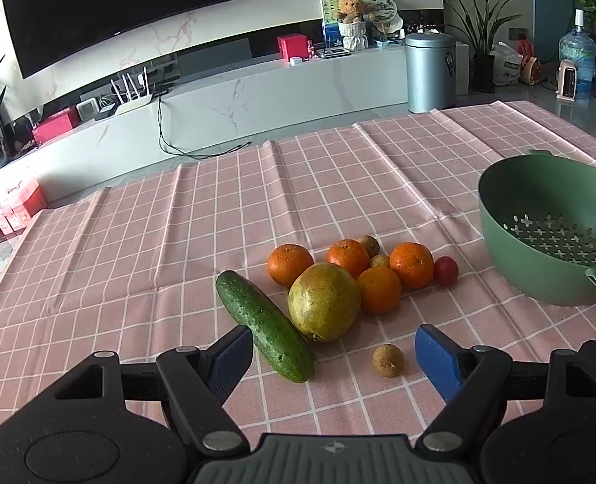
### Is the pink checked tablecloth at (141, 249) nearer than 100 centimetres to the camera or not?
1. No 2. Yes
2

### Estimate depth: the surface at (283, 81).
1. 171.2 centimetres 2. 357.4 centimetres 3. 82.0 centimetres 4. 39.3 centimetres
1

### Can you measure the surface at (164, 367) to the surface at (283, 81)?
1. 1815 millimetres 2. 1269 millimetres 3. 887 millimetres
1

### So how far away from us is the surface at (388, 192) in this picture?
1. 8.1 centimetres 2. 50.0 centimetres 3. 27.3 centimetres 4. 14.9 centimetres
2

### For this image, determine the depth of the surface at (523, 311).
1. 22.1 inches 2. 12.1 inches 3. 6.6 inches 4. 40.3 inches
2

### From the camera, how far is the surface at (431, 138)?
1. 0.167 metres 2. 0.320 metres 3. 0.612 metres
3

